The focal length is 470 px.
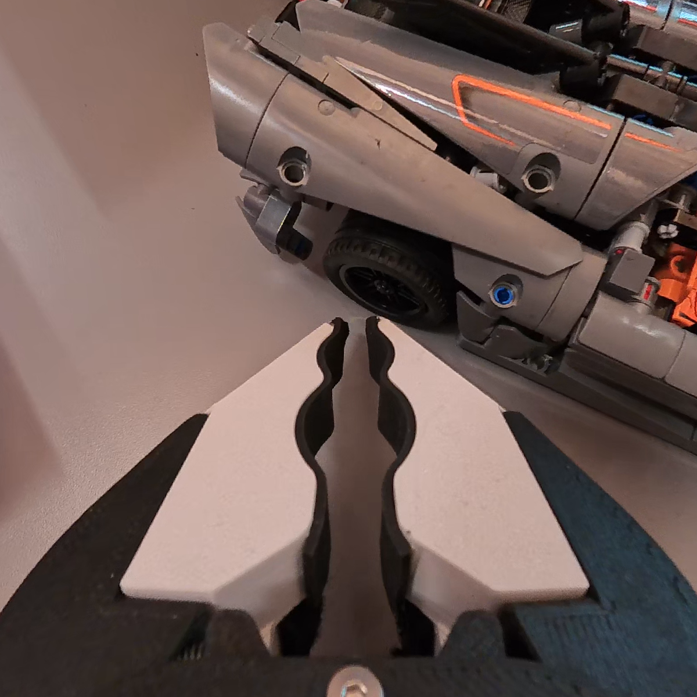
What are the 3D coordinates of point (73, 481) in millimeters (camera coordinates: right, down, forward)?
(-92, 45, 157)

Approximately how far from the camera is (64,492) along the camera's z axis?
0.16 metres

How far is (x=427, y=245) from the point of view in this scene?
0.433ft

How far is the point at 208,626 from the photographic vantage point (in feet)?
0.19

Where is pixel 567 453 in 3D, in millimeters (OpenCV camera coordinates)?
(76, 37, 157)

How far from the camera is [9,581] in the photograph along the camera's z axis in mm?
148

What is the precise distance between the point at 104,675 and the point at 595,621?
0.197 feet

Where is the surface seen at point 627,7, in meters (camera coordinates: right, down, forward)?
(0.067, -0.081, 0.115)

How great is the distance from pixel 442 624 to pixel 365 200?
93 mm

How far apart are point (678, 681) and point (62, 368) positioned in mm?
184

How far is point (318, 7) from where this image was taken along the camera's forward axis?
0.12 m

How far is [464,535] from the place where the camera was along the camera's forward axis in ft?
0.23

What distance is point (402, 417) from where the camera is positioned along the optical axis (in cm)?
9.6

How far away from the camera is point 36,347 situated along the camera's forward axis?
0.560 feet

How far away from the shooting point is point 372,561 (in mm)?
148
